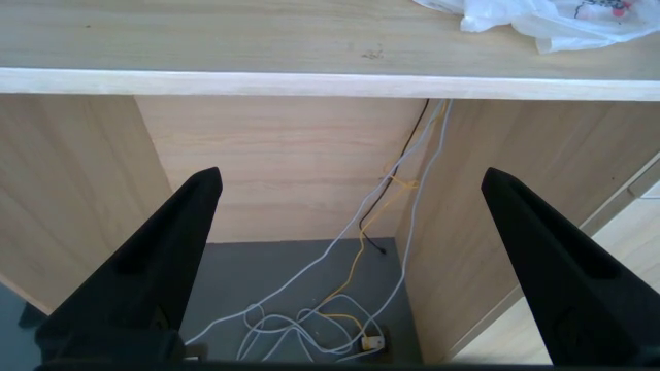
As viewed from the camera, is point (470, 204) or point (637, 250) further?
point (470, 204)

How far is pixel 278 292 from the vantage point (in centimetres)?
110.2

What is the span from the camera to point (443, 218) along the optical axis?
85.5 cm

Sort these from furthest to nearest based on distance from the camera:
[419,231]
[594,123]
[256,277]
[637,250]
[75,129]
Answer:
1. [256,277]
2. [419,231]
3. [75,129]
4. [637,250]
5. [594,123]

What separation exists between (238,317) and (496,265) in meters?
0.767

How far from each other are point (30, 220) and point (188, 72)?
17.15 inches

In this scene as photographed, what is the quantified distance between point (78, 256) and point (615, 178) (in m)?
0.806

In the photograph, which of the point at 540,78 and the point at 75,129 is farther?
the point at 75,129

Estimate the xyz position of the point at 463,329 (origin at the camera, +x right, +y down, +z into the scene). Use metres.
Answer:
(0.314, 0.310, 0.779)

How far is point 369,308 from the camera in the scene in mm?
1090

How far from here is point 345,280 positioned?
114.0 centimetres

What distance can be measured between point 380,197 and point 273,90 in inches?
34.18

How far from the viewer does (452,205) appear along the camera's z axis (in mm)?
811

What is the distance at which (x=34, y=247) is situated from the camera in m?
0.494

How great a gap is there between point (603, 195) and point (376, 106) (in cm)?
51.5

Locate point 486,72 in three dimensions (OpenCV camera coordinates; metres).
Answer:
(0.120, -0.093, 0.252)

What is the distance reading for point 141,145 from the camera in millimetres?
797

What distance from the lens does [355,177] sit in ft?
3.333

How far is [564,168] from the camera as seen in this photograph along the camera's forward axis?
48.5 cm

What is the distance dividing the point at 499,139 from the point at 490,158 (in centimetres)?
4.3

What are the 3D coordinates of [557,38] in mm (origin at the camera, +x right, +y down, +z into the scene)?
(181, -124, 262)

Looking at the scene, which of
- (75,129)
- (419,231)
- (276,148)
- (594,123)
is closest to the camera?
(594,123)
